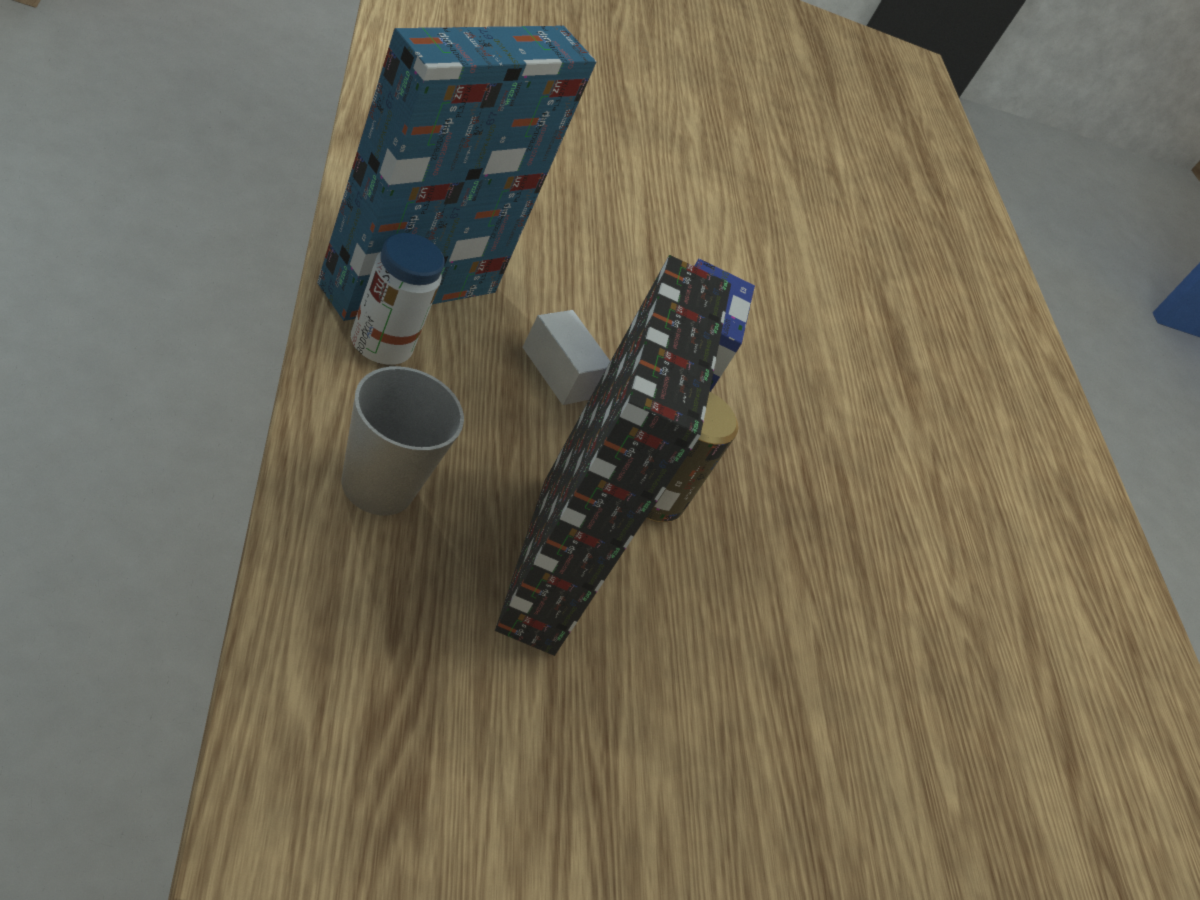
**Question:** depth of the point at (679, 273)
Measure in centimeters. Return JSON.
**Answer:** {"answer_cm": 94.0}

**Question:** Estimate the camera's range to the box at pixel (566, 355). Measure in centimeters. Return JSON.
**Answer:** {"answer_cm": 119.5}

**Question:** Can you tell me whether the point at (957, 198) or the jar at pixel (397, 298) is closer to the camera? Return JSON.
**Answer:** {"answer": "jar at pixel (397, 298)"}

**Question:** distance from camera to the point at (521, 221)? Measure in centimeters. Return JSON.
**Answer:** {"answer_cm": 122.0}

